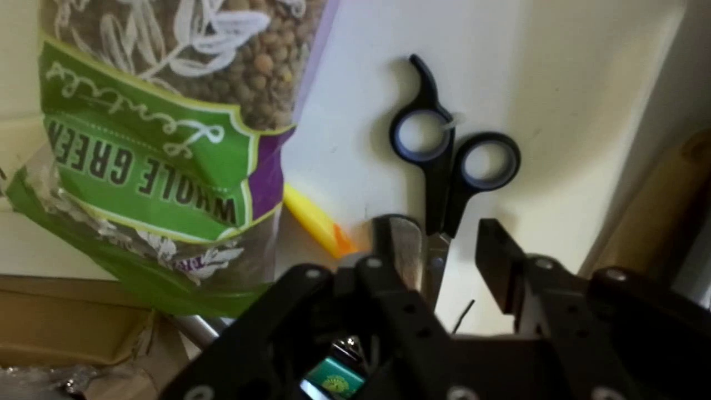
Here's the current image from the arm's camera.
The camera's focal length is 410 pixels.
Input: I need to know: is the point at (111, 150) nearer the camera than the point at (294, 224) is?
Output: yes
Input: From the camera, how far is the point at (177, 366)? Round it. Write numbers in words.
Output: twenty-eight centimetres
Input: What's the range from the camera to the point at (687, 189)? Round it. Write numbers in words.
Output: sixteen centimetres
